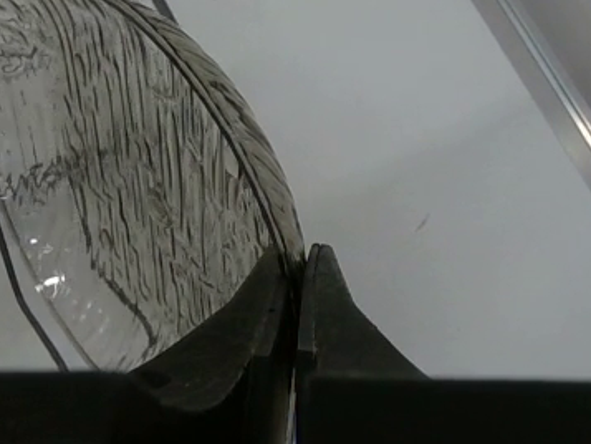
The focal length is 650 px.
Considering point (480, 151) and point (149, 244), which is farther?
point (480, 151)

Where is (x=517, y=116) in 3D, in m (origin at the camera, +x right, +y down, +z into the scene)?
(0.136, -0.064, 0.389)

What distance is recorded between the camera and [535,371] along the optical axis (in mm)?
353

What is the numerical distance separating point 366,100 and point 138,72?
0.729 feet

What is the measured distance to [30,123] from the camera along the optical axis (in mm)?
200

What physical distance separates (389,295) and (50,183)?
0.634 ft

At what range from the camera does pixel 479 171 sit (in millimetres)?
374

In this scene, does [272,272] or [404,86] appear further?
[404,86]

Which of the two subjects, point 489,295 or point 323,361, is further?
point 489,295

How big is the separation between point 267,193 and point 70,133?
83 mm

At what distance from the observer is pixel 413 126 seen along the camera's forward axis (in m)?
0.37

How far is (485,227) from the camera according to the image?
36.6 cm

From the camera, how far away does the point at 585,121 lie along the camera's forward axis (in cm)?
42.1

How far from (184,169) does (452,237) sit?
0.747 feet

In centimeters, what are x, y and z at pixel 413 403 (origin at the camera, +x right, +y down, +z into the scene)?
(0.6, 0.9, 3.3)

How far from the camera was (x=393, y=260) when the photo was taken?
34.9 centimetres

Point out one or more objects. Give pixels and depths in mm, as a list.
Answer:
- smoky ribbed plastic plate [113, 166]: 185 mm

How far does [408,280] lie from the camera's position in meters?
0.35
